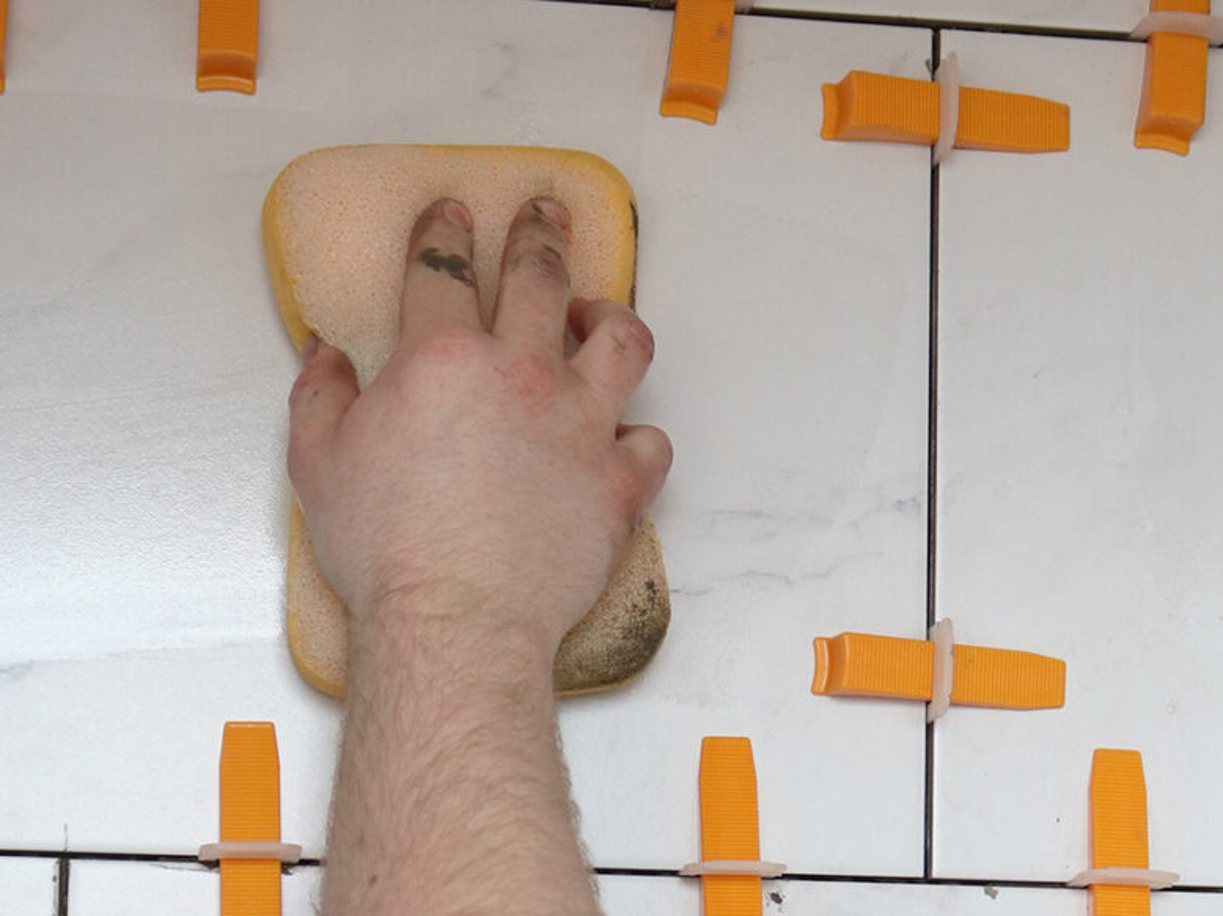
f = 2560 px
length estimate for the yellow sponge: 20.6 centimetres
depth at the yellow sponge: 92.5 centimetres
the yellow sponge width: 12.4 centimetres
